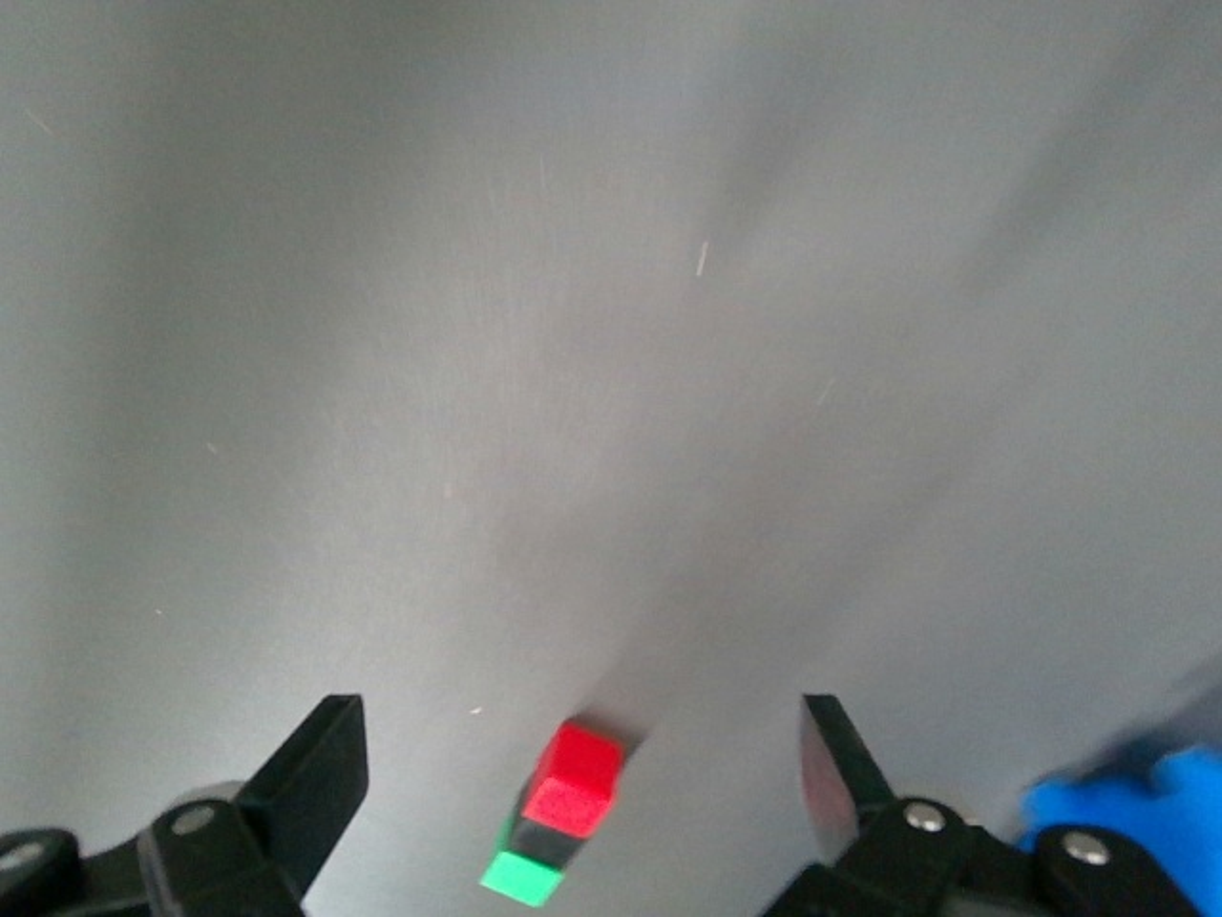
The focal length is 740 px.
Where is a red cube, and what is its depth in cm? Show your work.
Location: (577, 780)
Edges: (555, 828), (597, 733)
Apparent size = sqrt((597 - 555)^2 + (828 - 733)^2) = 104 px
True size ≈ 4.8 cm
Distance = focal length * true size / apparent size = 740 * 4.8 / 104 = 34.2 cm
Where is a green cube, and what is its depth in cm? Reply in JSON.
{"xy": [520, 877], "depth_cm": 39.3}
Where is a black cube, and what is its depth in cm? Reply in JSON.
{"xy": [539, 833], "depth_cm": 37.5}
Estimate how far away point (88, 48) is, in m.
0.246
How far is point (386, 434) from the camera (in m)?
0.307
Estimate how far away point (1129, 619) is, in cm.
31.3
